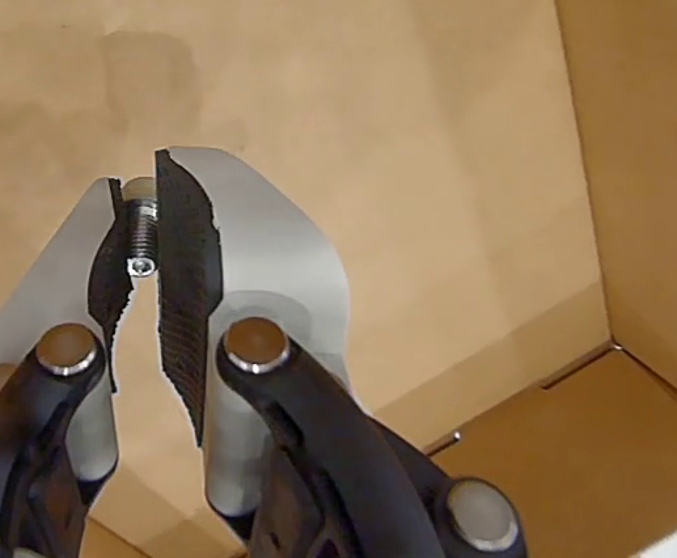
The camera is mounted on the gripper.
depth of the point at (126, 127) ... 137 mm
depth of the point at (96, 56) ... 124 mm
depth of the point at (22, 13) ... 112 mm
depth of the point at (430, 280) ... 214 mm
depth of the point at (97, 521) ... 222 mm
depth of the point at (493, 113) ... 180 mm
